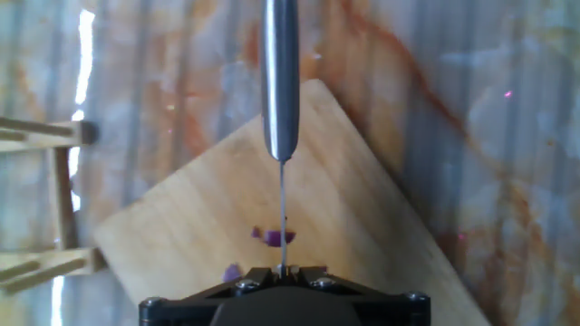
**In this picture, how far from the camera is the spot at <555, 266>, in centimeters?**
33.5 centimeters.

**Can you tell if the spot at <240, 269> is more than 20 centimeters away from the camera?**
Yes.

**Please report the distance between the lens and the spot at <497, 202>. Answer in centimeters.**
34.0 centimeters.

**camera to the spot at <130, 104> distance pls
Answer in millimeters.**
366 millimeters.

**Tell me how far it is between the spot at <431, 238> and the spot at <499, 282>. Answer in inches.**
2.8 inches.

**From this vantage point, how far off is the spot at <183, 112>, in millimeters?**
362 millimeters.

